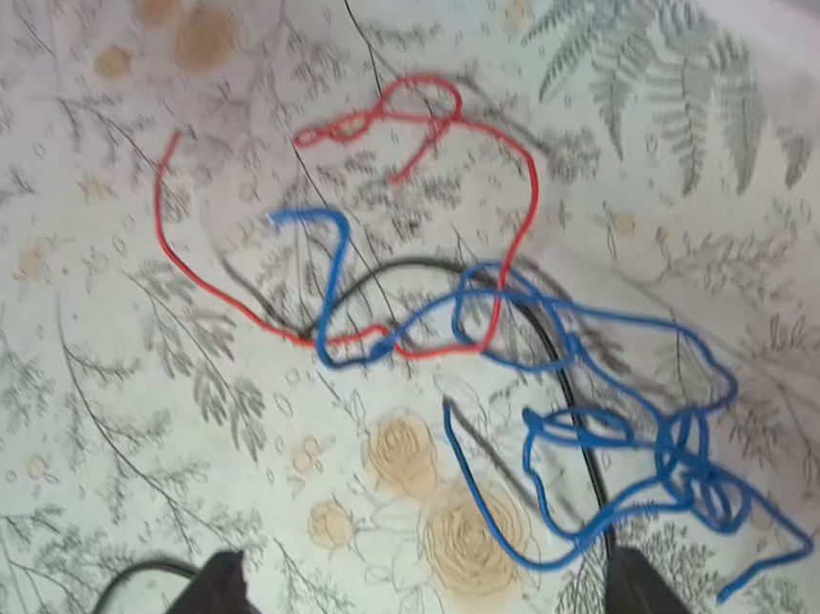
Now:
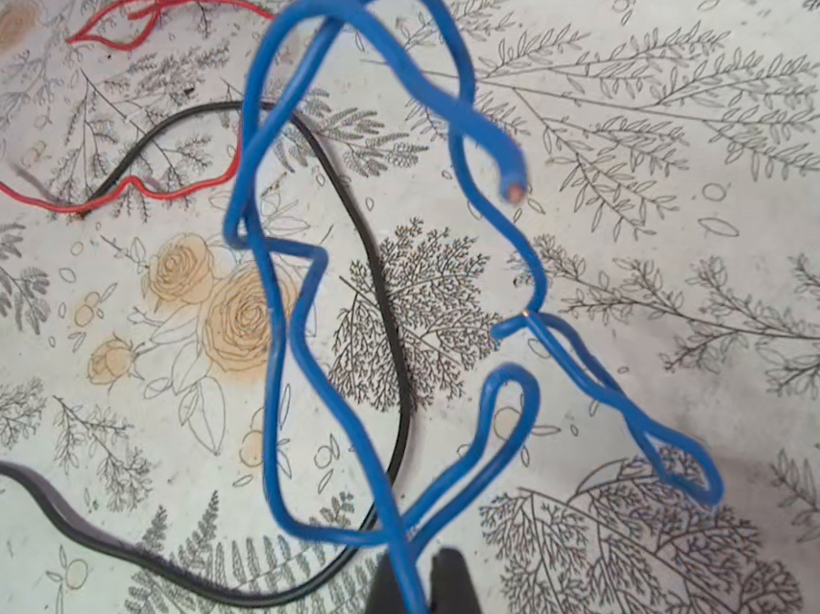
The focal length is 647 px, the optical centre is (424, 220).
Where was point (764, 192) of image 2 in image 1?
out of view
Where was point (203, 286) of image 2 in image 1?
[425, 481]
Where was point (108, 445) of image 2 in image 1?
out of view
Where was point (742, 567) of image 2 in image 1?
out of view
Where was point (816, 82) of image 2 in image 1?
out of view
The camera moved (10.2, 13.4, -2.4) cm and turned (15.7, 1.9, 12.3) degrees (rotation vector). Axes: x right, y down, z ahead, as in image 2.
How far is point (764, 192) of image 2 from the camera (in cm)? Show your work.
Same point in image 1: out of view, so can't triangulate
Depth ≈ 19.3 cm
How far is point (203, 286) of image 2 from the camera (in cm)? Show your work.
Same point in image 1: (425, 481)
Lens distortion: small, but non-square pixels can throw off triangulation
Depth ≈ 24.0 cm
